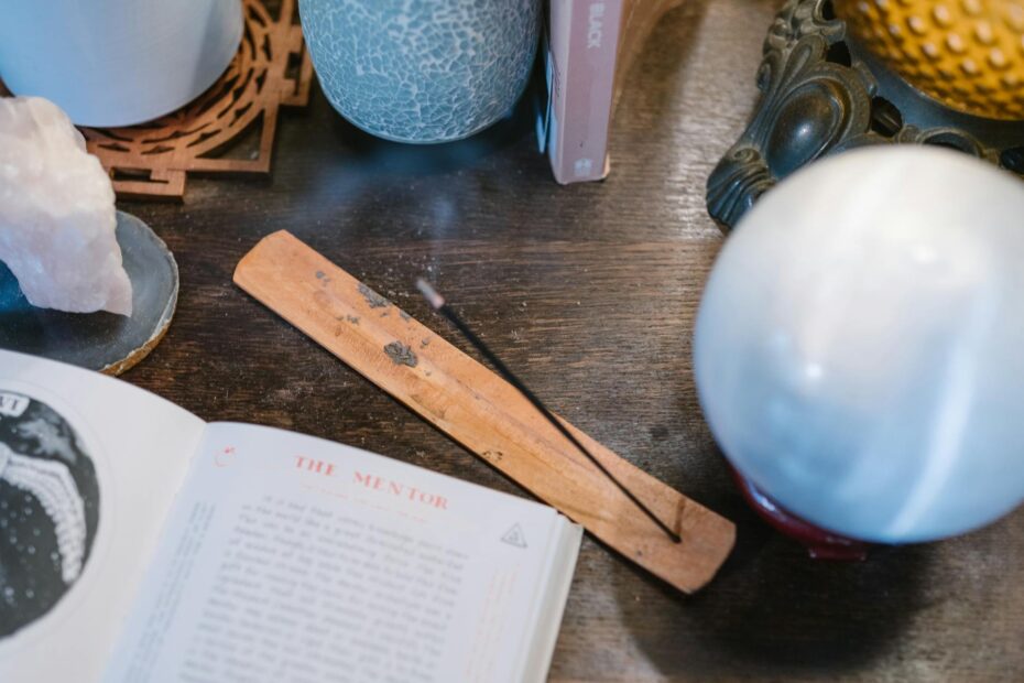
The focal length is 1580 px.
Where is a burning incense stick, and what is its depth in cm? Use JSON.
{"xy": [531, 397], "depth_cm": 55.4}
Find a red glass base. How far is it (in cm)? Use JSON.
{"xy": [801, 527], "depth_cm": 59.7}
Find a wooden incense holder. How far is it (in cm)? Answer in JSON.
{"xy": [486, 412], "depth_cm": 62.9}
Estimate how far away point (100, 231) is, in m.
0.604
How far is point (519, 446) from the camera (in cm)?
62.2
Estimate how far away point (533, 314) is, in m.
0.658
